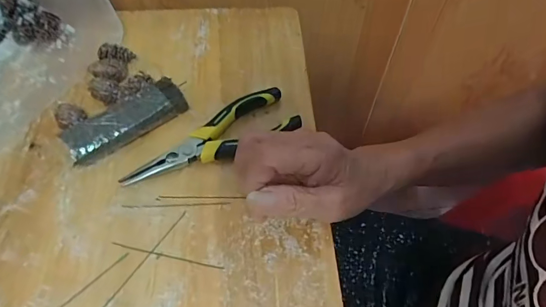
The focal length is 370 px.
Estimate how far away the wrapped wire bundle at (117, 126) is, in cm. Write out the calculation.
Edge pixels: (69, 151), (182, 92)
True span across the line of sight ≈ 11.6 cm
Span in pixels = √((182 - 69)² + (151 - 92)²) = 127 px
Depth = focal length · true span / span in pixels = 370 · 11.6 / 127 = 33.8 cm
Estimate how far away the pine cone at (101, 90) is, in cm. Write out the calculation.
Edge pixels: (88, 89), (119, 89)
True span across the line of sight ≈ 3.0 cm
Span in pixels = 119 - 88 = 31 px
Depth = focal length · true span / span in pixels = 370 · 3.0 / 31 = 35.8 cm
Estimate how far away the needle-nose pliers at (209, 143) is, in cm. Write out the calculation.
Edge pixels: (119, 182), (300, 116)
True span across the line of sight ≈ 17.6 cm
Span in pixels = √((300 - 119)² + (182 - 116)²) = 193 px
Depth = focal length · true span / span in pixels = 370 · 17.6 / 193 = 33.7 cm
